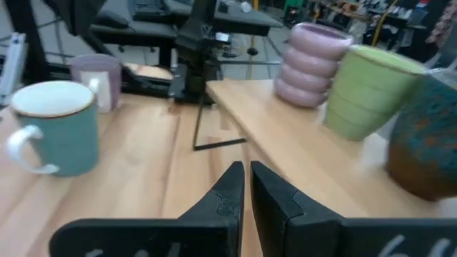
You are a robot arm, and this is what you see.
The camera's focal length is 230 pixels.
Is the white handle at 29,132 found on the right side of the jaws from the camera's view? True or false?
false
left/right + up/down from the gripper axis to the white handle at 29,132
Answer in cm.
You'd move 24.8 cm to the left and 4.4 cm down.
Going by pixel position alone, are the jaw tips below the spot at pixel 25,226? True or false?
False.
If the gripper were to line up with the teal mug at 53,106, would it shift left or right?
Left, I think.
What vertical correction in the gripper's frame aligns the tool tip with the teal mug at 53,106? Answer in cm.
The up/down move of the end effector in its own frame that lines it up with the teal mug at 53,106 is 2.2 cm down.
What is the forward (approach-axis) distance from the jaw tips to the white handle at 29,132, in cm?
Looks like 16.0 cm.
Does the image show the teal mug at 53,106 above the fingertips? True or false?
True.
